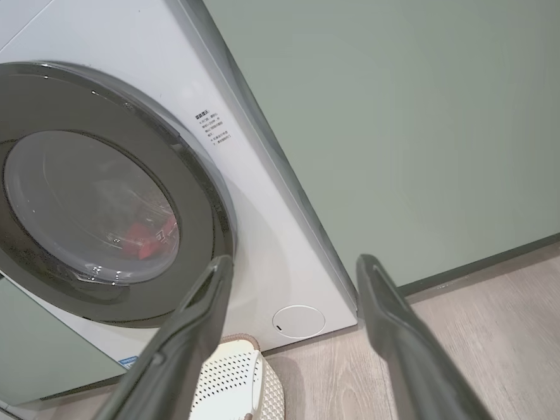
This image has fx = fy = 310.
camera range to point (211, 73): 44.1cm
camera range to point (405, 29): 41.1cm
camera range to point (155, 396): 6.0cm
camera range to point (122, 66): 43.9cm
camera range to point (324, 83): 44.7cm
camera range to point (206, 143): 48.5cm
